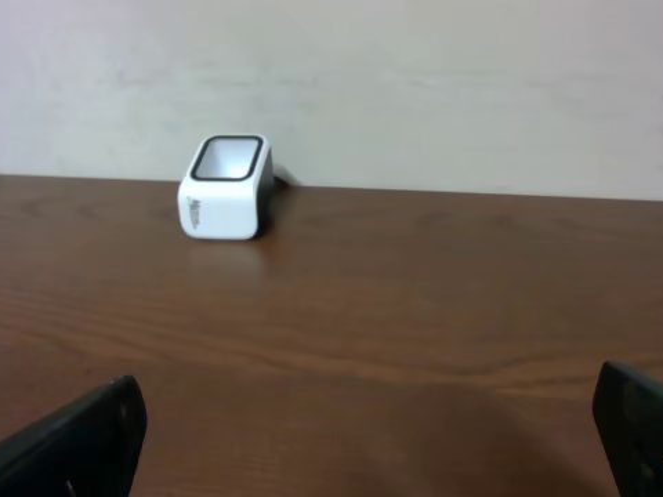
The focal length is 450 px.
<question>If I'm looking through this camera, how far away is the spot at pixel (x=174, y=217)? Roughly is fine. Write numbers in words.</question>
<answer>fifty-seven centimetres</answer>
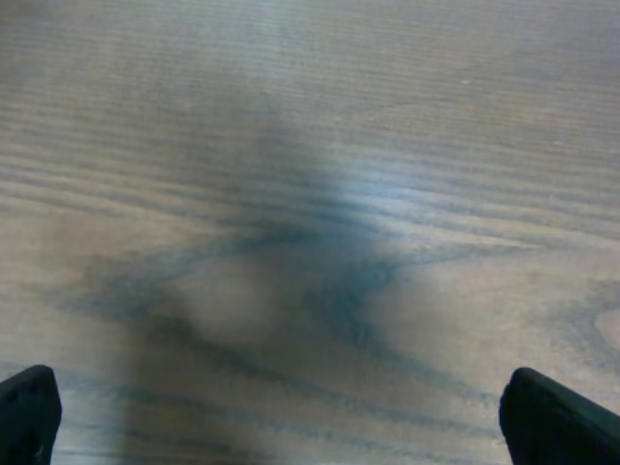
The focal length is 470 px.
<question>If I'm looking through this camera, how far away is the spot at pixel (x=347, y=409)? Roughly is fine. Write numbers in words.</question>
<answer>nineteen centimetres</answer>
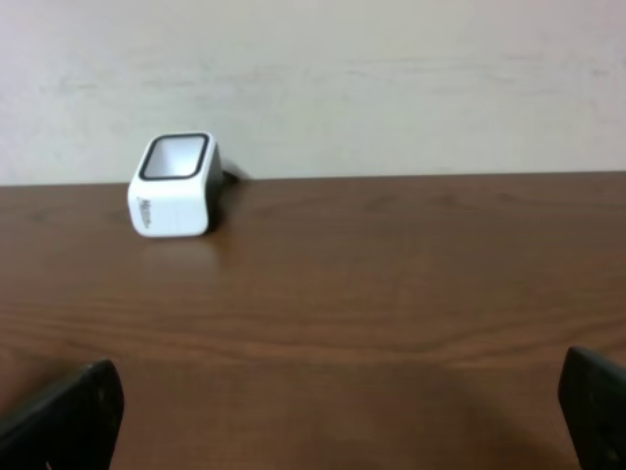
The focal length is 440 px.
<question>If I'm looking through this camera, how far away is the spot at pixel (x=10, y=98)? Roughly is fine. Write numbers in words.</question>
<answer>sixty-one centimetres</answer>
